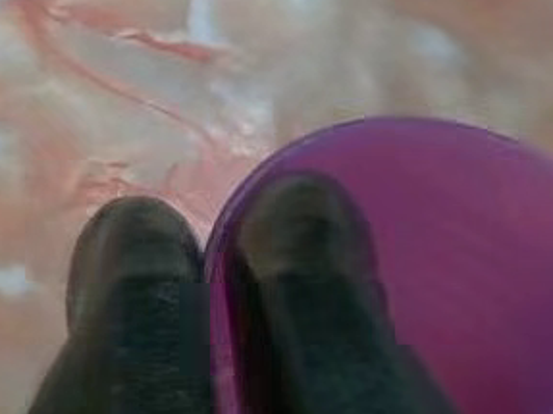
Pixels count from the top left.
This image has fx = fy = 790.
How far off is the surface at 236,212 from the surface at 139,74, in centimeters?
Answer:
13.0 centimetres.
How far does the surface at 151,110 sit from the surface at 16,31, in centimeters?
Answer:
4.8 centimetres.
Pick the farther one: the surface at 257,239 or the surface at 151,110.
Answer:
The surface at 151,110.
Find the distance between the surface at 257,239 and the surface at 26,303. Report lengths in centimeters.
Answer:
10.7 centimetres.
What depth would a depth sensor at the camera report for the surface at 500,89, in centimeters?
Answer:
25.0 centimetres.
